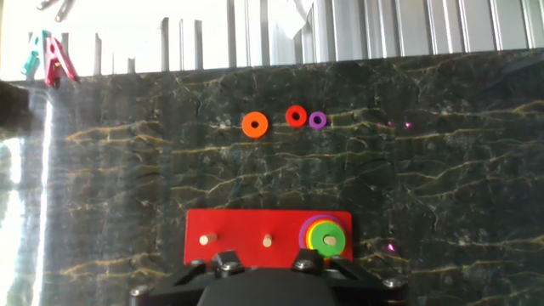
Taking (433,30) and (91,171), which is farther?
(433,30)

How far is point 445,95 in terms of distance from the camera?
1.489 ft

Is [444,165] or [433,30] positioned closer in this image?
[444,165]

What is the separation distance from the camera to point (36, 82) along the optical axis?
1.488 feet

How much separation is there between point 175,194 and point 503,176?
37.3 cm

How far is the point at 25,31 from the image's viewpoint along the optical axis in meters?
0.461

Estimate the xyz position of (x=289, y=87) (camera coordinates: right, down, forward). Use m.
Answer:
(0.018, -0.074, 0.455)

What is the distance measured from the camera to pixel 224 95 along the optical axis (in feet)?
1.485

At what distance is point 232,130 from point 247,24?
133 mm

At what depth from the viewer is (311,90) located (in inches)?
17.88

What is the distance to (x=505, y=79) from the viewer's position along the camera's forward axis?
0.458 meters

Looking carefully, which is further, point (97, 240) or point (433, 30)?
point (433, 30)

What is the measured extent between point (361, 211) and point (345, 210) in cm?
1.8

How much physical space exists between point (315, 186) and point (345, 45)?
6.88 inches

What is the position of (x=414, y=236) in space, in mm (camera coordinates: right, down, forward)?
(155, 97, 427)

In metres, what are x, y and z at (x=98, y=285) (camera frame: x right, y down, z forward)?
(-0.191, 0.147, 0.418)

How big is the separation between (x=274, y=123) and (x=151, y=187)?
15.8 cm

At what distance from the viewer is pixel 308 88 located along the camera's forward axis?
1.491 ft

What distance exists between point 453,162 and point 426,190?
1.81 inches

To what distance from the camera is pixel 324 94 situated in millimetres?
453

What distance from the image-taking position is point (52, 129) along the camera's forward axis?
445 mm
